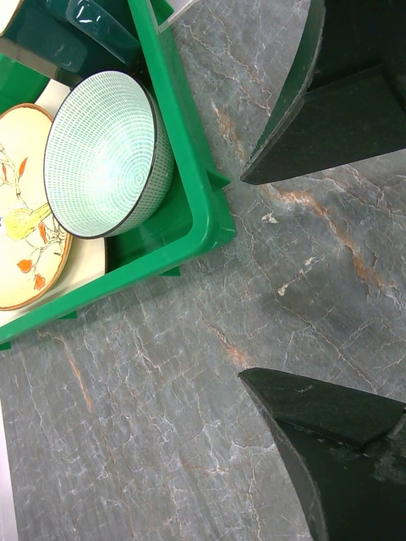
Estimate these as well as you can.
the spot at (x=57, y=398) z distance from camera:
33.6 cm.
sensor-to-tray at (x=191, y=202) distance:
17.7 cm.
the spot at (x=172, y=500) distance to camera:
25.7 cm.
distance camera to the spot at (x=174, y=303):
25.9 cm.
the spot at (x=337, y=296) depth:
19.5 cm.
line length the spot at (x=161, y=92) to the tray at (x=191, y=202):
6.9 cm.
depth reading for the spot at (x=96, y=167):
26.0 cm.
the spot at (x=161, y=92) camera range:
18.8 cm.
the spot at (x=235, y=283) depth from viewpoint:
23.1 cm.
